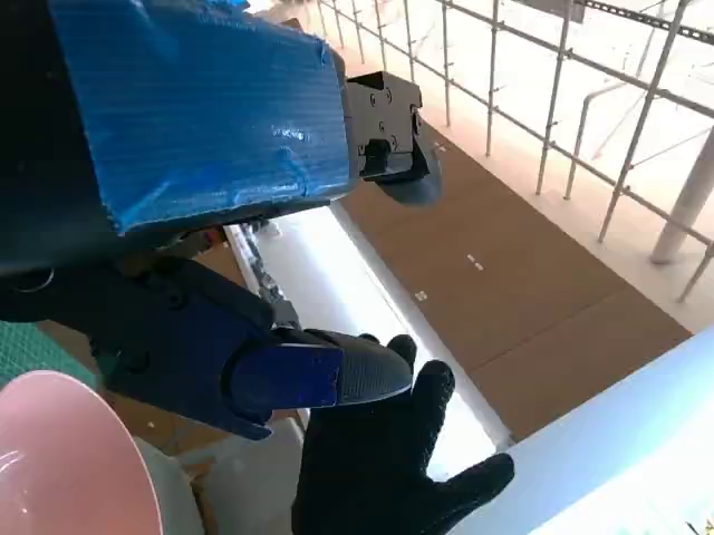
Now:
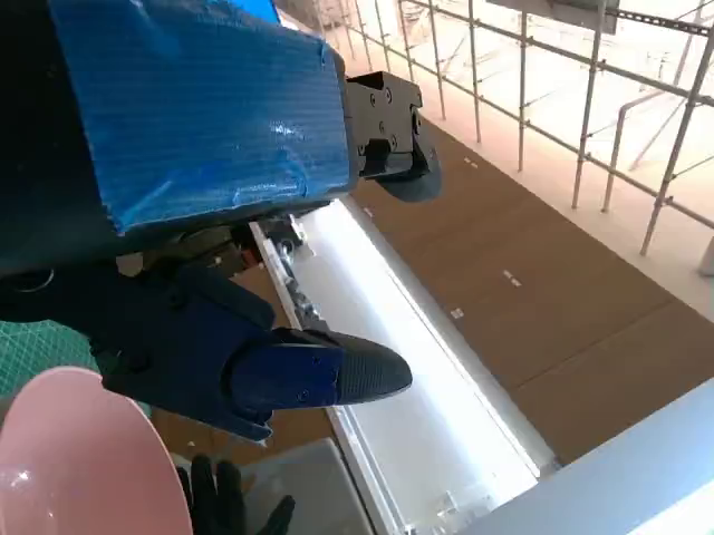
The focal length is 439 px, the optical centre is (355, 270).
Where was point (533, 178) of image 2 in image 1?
[500, 164]
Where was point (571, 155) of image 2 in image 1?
[537, 142]
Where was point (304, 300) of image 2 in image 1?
[269, 280]
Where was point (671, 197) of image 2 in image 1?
[628, 187]
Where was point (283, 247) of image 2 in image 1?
[249, 227]
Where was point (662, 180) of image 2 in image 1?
[620, 169]
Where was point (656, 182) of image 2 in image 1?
[615, 171]
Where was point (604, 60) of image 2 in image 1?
[571, 49]
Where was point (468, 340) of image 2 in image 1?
[430, 322]
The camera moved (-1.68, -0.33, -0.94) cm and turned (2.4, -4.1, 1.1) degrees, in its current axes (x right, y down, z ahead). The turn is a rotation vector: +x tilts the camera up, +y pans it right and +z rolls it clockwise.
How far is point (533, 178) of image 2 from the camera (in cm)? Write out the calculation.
Same point in image 1: (500, 164)
Lens distortion: small
Without the rotation = (500, 164) rotated by (-2.4, 4.1, -1.1) degrees = (532, 178)
Parallax in x = 532 − 533 = -1 px, too small to triangulate
Depth by eye ≈ 313.8 cm
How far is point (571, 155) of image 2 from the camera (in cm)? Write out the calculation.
Same point in image 1: (537, 142)
Lens distortion: small
Without the rotation = (537, 142) rotated by (-2.4, 4.1, -1.1) degrees = (570, 154)
Parallax in x = 570 − 571 = -1 px, too small to triangulate
Depth by eye ≈ 304.7 cm
